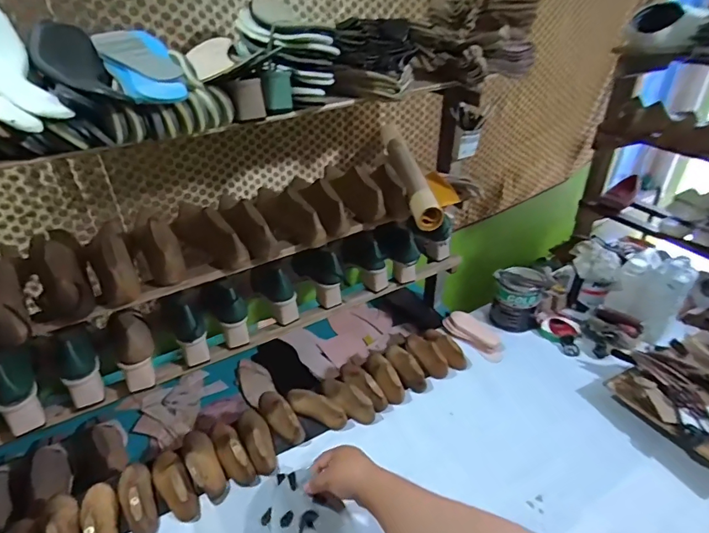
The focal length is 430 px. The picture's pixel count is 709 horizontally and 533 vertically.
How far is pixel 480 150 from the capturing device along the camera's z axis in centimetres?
154.4

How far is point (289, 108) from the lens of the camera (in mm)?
700

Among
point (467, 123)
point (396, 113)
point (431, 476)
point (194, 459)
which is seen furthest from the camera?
point (396, 113)

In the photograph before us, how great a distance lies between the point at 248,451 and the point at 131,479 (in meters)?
0.195

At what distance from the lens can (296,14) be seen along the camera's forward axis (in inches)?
39.13

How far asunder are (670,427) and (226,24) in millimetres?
1176

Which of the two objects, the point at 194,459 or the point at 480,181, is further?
the point at 480,181

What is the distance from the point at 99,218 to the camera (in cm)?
95.8

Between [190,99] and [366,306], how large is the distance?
2.994ft

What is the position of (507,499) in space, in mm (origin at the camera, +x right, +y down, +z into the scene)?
(262, 399, 742)

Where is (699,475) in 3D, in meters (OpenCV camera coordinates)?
(0.613, 0.371, 0.768)

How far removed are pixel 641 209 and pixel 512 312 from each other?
79.6cm

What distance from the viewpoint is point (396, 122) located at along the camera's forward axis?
4.196 feet

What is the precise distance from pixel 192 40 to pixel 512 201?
4.395 ft

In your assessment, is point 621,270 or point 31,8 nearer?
point 31,8

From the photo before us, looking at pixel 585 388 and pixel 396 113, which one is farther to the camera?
pixel 396 113

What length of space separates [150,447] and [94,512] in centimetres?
30.0

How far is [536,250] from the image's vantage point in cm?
201.6

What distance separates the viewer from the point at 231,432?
31.46 inches

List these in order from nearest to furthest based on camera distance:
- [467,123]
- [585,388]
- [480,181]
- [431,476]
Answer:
[431,476], [585,388], [467,123], [480,181]

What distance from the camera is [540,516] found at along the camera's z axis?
71.0cm

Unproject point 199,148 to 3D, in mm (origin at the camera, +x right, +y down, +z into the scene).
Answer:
(-360, -273, 1002)

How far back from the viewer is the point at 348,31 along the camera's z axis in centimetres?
71.9
